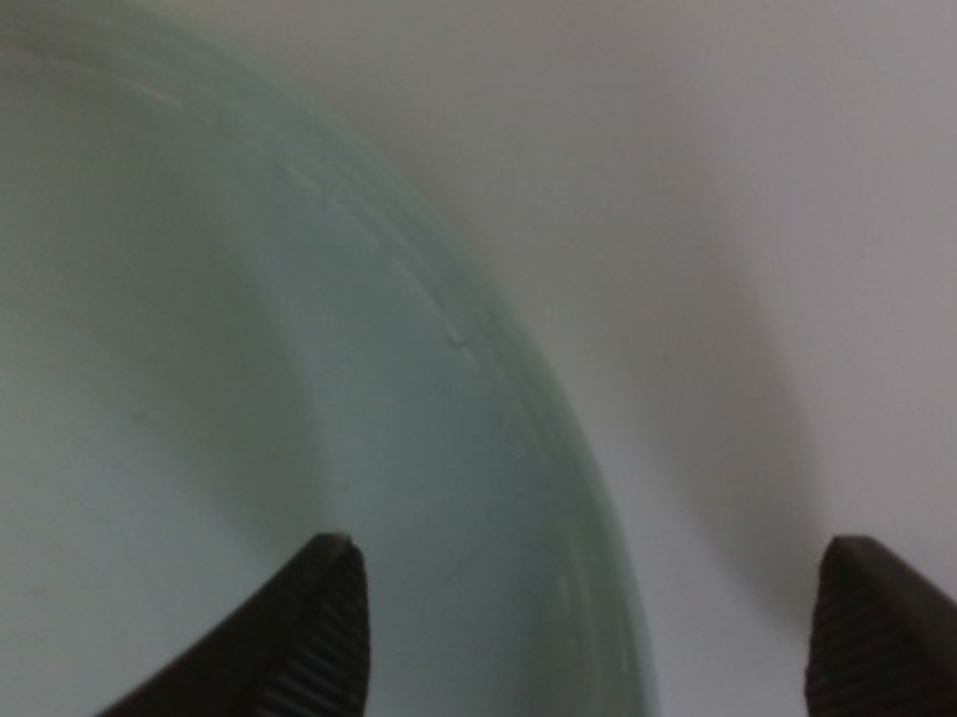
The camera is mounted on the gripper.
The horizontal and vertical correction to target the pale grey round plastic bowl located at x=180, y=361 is 53 millimetres to the left and 22 millimetres up.
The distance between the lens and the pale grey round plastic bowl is 136 millimetres.
